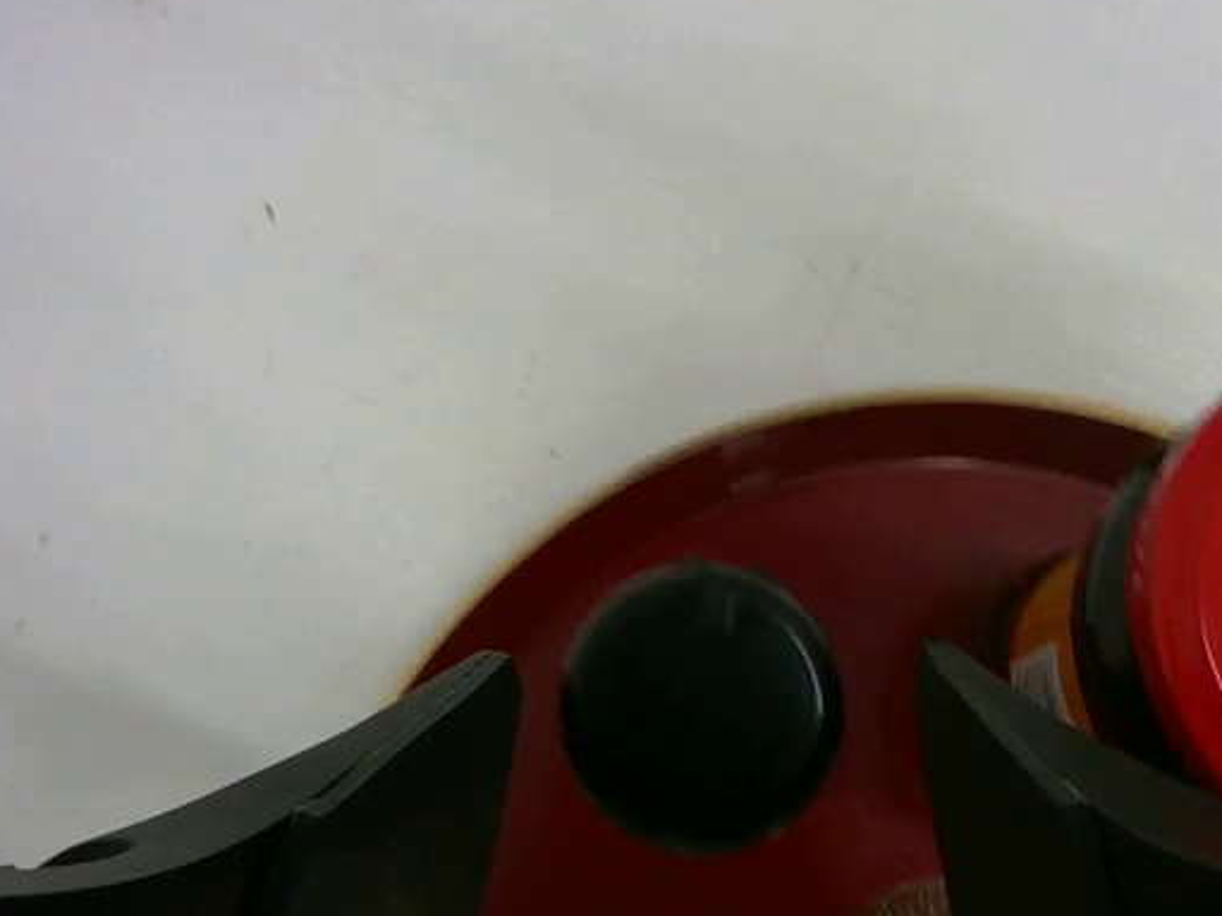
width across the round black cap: 3.7 centimetres
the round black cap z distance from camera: 12.6 centimetres
